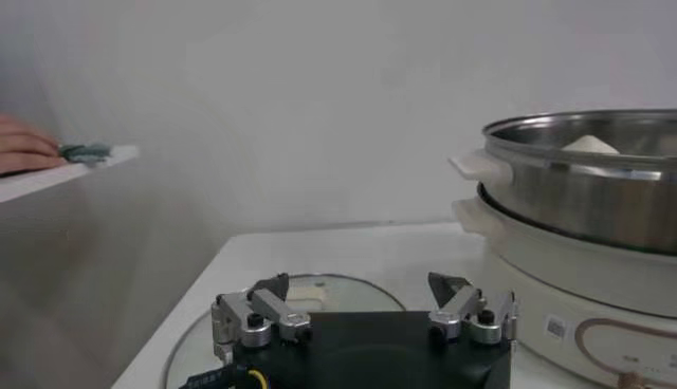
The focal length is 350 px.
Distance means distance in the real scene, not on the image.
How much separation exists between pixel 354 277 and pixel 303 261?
0.342ft

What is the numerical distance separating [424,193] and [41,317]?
942 mm

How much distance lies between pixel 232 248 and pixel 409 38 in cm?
49.4

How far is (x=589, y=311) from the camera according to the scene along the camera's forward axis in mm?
288

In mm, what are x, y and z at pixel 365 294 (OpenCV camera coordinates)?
(32, 132, 475)

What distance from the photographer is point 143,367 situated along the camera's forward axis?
38.3 cm

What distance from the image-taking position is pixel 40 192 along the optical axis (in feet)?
2.35

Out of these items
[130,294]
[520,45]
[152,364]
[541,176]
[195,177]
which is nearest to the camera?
[541,176]

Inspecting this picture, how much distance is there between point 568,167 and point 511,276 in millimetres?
131

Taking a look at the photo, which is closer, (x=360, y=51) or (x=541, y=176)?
(x=541, y=176)

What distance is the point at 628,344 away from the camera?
0.908 feet

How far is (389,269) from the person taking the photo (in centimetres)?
54.4

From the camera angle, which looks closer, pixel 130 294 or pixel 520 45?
pixel 520 45

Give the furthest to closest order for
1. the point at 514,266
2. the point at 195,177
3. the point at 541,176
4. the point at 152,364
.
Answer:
the point at 195,177 > the point at 152,364 > the point at 514,266 > the point at 541,176

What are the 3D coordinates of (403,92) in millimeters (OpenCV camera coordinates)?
(111, -190, 625)

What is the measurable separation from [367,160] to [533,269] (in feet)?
1.30

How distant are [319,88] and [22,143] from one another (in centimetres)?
43.1

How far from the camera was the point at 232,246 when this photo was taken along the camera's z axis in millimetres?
659

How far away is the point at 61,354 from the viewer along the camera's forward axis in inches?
33.97

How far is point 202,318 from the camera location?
1.482ft

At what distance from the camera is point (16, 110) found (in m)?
0.66

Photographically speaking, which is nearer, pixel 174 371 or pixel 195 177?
pixel 174 371

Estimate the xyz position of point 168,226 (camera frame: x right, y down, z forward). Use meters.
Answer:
(-0.367, 0.061, 0.733)
